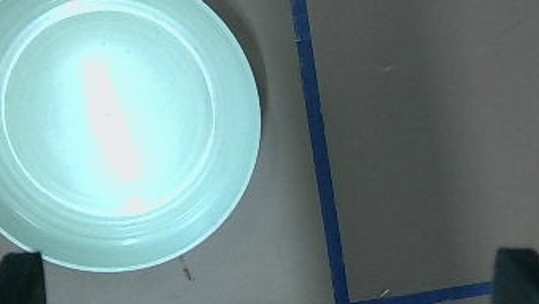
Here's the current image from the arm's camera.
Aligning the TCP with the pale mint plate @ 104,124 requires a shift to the left.
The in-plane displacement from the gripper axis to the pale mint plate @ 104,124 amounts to 8.9 centimetres left and 5.3 centimetres down.
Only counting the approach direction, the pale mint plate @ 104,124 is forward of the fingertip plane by 31.2 centimetres.
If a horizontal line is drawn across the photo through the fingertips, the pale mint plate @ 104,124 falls above it.
